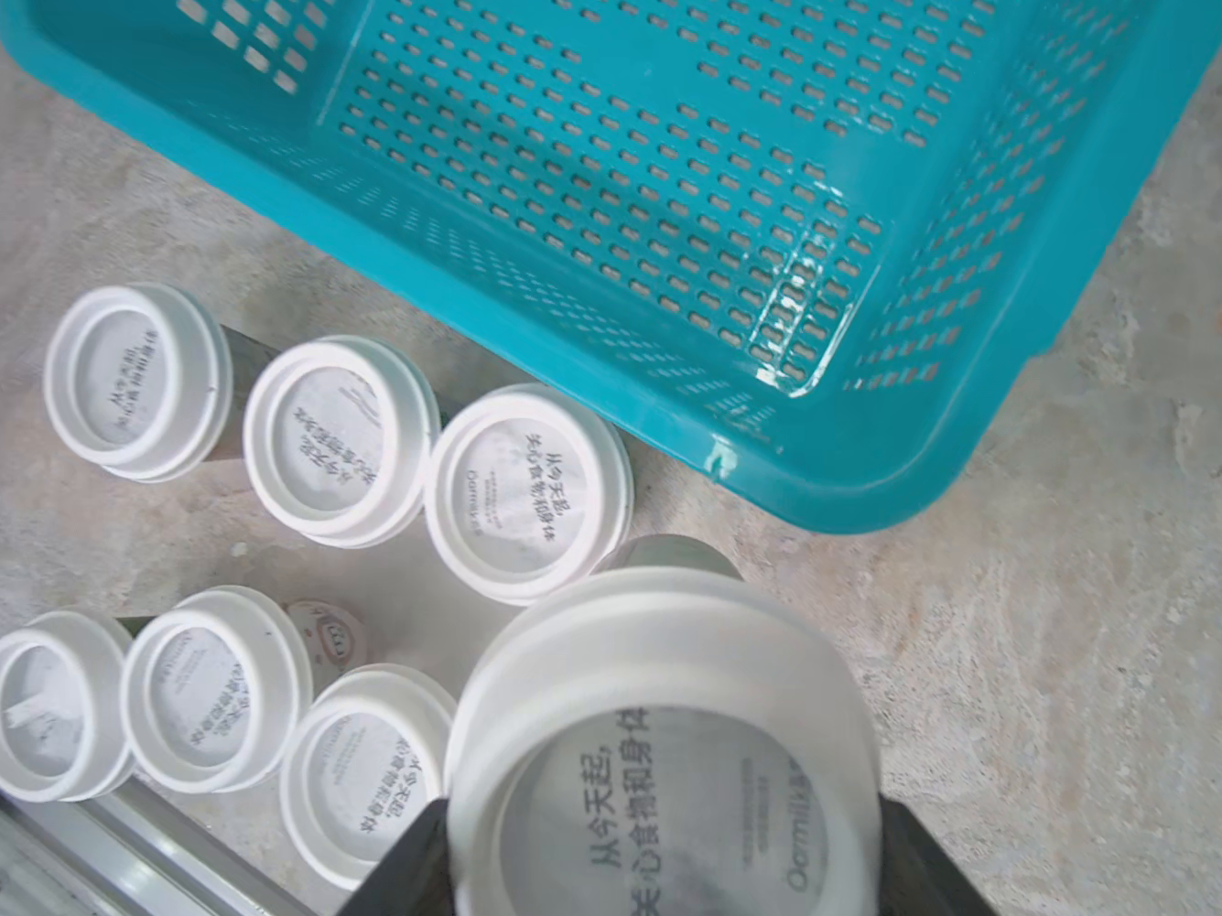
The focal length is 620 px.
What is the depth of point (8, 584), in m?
0.35
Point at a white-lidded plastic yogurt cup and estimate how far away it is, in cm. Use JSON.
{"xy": [343, 406], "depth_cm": 22.7}
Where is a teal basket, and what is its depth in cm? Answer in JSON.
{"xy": [746, 151], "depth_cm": 26.7}
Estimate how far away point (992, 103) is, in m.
0.24
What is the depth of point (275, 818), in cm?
31.3
